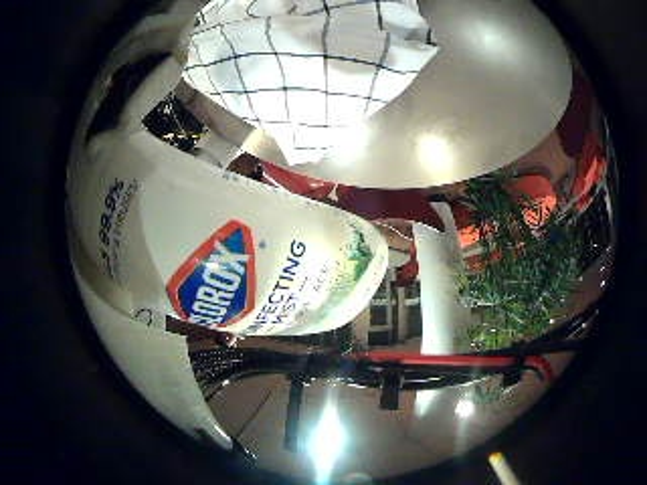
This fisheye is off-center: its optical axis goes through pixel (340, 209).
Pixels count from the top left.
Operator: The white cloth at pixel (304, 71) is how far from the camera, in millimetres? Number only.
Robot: 138
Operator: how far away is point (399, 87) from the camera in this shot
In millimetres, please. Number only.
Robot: 156
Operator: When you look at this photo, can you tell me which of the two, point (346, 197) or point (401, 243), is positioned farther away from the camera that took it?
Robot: point (401, 243)
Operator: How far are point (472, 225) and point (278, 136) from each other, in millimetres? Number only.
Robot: 2126
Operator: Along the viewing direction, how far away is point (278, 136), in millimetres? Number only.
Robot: 241
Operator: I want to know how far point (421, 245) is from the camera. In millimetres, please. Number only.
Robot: 1435
